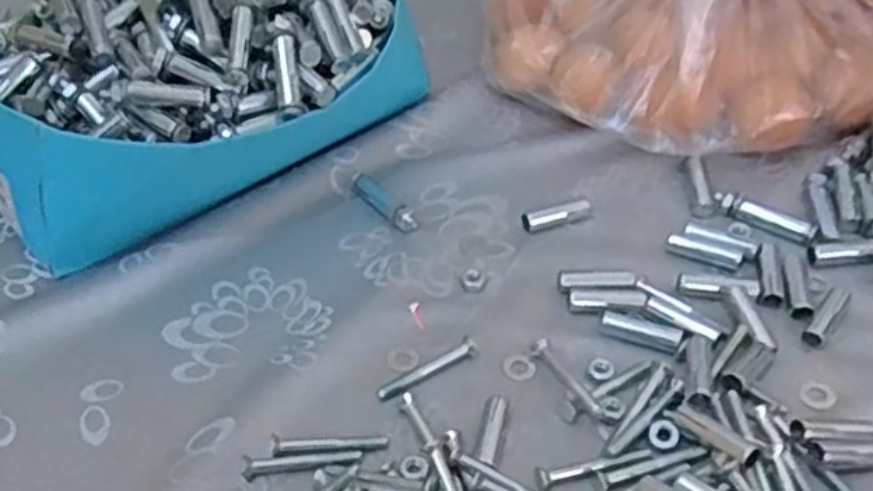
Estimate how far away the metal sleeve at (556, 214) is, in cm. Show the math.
Opposite edges: (522, 226), (591, 206)
Real span ≈ 4.2 cm
Span in the image = √((591 - 522)² + (226 - 206)²) = 72 px
Focal length ≈ 890 px
Depth = focal length × real span / span in the image = 890 × 4.2 / 72 = 51.9 cm
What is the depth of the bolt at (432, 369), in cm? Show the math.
Opposite edges: (378, 398), (475, 345)
Real span ≈ 5.6 cm
Span in the image = √((475 - 378)² + (398 - 345)²) = 111 px
Depth = focal length × real span / span in the image = 890 × 5.6 / 111 = 44.9 cm
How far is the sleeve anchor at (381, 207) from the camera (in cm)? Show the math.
Opposite edges: (354, 177), (416, 230)
Real span ≈ 4.9 cm
Span in the image = √((416 - 354)² + (230 - 177)²) = 82 px
Depth = focal length × real span / span in the image = 890 × 4.9 / 82 = 53.2 cm
